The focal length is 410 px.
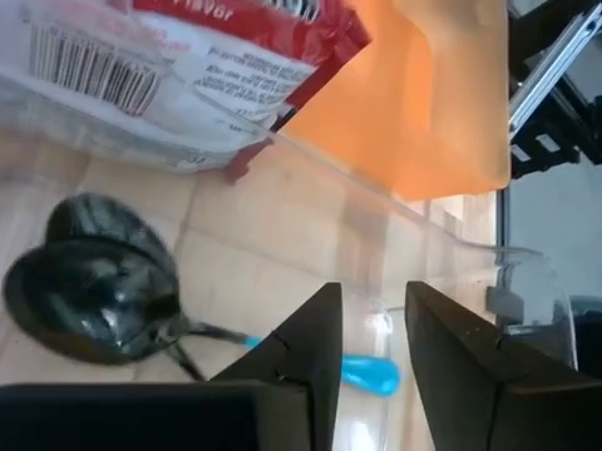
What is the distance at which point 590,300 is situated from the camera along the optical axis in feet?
3.54

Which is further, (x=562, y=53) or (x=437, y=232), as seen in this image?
(x=562, y=53)

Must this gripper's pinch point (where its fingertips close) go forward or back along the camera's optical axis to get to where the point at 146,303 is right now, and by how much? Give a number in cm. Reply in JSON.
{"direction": "forward", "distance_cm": 4.8}

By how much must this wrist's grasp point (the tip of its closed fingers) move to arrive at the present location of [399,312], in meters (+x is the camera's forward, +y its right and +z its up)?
(0.160, 0.045, -0.039)

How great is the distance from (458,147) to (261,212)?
0.17 metres

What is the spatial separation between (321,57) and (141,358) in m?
0.13

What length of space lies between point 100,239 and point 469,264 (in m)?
0.28

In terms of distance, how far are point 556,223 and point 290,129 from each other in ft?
8.55

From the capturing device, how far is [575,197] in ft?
8.50

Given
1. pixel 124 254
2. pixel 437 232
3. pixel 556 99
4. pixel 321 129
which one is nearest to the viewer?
pixel 124 254

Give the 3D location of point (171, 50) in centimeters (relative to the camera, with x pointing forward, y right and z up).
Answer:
(11.3, -3.5, 4.7)

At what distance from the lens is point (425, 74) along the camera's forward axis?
346 millimetres

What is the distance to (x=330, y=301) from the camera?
0.09 m

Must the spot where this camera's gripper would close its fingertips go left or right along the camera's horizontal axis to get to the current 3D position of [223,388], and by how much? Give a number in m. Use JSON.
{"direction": "left", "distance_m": 0.028}

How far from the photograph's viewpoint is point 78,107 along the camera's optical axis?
0.425 feet

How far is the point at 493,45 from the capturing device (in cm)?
31.0

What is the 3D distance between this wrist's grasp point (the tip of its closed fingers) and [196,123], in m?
0.08

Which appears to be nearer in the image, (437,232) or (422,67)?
(437,232)

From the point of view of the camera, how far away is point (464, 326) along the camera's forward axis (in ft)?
0.24

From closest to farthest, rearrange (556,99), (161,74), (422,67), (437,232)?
1. (161,74)
2. (437,232)
3. (422,67)
4. (556,99)

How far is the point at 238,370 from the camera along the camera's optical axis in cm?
6.3

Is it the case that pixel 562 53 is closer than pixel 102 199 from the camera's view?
No

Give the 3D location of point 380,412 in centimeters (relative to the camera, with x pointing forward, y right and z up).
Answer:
(24.1, 4.8, -11.4)

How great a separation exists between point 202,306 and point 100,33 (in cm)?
12.3

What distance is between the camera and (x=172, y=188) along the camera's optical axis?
0.647 ft

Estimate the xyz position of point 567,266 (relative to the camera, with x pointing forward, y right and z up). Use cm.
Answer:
(229.6, 161.2, -24.7)

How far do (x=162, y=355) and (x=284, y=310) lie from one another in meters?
0.06
